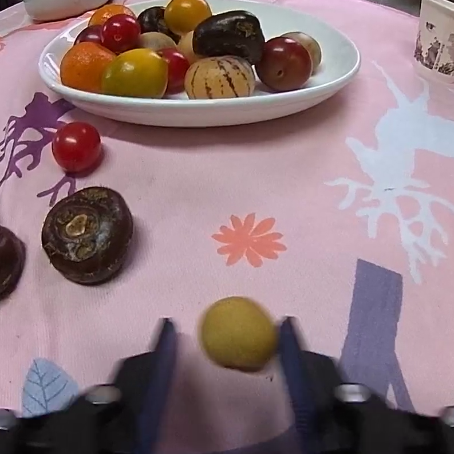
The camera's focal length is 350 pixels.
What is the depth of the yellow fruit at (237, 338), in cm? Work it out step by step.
Physical size ≈ 2.5 cm
Opposite edges: (232, 367), (246, 297)
Apparent size = √((246 - 232)² + (367 - 297)²) = 71 px
Distance from the camera = focal length × physical size / apparent size = 350 × 2.5 / 71 = 12.3 cm
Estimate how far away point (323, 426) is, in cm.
6.9
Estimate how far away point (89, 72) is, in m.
0.20
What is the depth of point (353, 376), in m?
0.12
